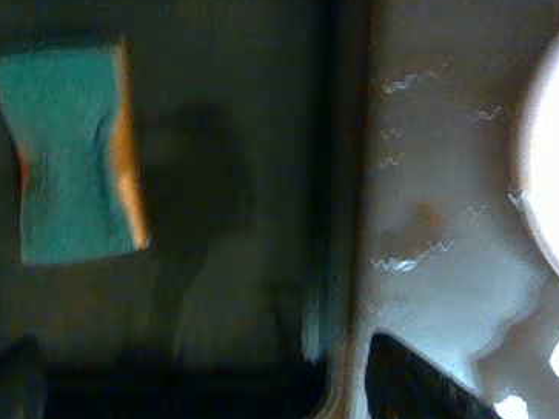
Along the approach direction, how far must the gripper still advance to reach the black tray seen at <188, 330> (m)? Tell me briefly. I'd say 0.133m.
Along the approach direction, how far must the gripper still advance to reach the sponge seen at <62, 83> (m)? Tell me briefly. I'd say 0.148m.
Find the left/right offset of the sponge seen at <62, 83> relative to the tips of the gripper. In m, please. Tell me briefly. It comes to 0.066m to the left.
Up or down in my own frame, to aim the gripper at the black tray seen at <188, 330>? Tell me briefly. Go down.
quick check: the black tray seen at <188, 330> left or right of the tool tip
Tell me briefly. I'd say left.
